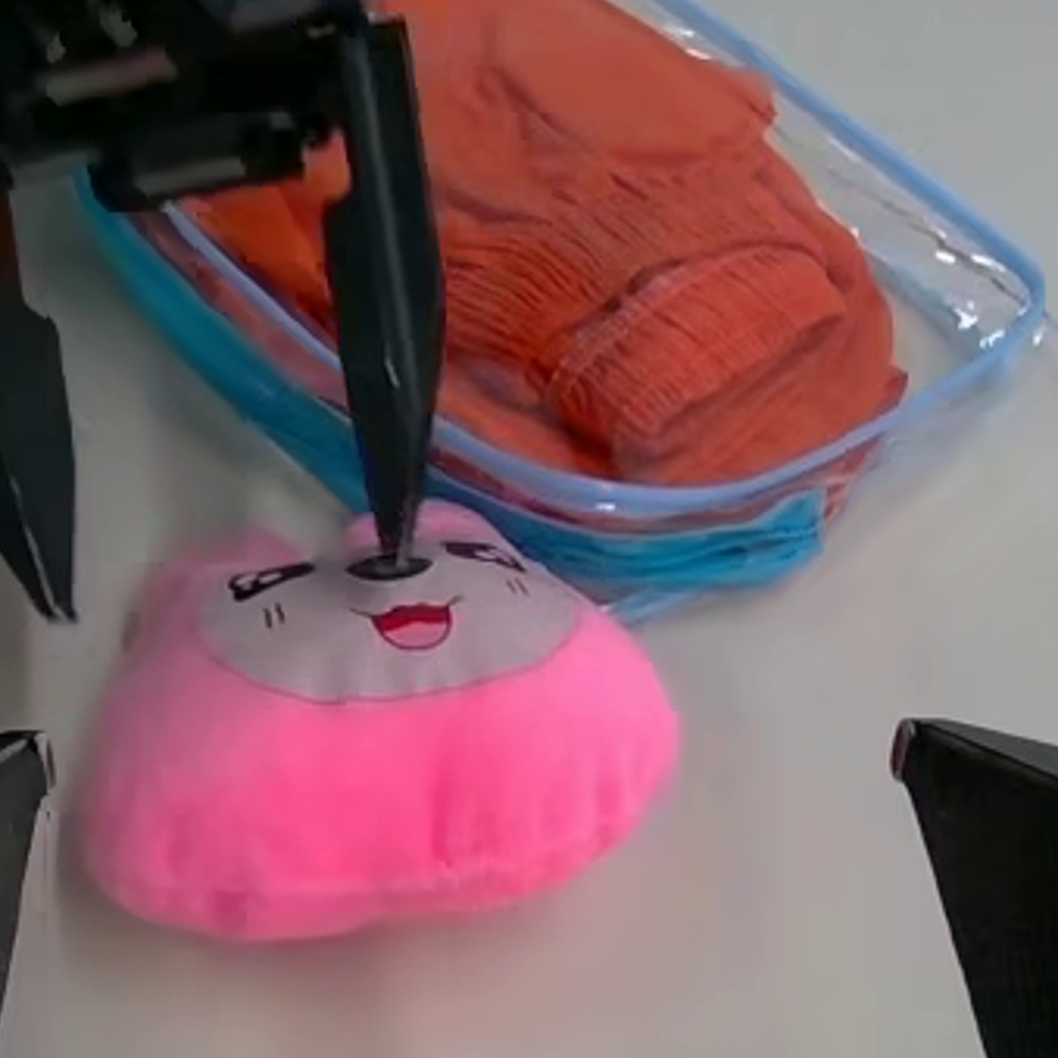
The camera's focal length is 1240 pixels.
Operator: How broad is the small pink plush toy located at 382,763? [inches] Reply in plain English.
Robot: To fit around the small pink plush toy located at 382,763, the fingers should spread 2.2in.
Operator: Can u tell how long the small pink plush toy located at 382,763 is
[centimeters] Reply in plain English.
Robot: At full length, the small pink plush toy located at 382,763 measures close to 9.0cm.
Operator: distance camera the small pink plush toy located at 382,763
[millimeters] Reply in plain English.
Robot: Along the camera's viewing axis, the small pink plush toy located at 382,763 is 178mm out.
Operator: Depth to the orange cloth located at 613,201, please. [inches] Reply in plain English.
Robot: From where the picture was taken, the orange cloth located at 613,201 is about 11.9in away.
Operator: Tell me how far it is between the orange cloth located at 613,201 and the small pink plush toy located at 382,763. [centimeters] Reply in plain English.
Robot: The segment joining the orange cloth located at 613,201 and the small pink plush toy located at 382,763 has a length of 18.7cm.
